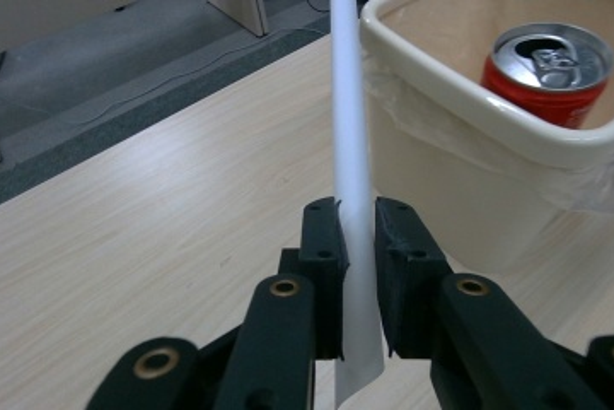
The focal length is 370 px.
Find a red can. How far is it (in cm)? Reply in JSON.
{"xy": [550, 62], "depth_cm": 17.8}
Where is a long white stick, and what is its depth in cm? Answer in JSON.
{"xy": [359, 371], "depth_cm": 8.1}
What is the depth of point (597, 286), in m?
0.267
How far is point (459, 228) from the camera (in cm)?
26.0
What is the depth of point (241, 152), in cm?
37.2
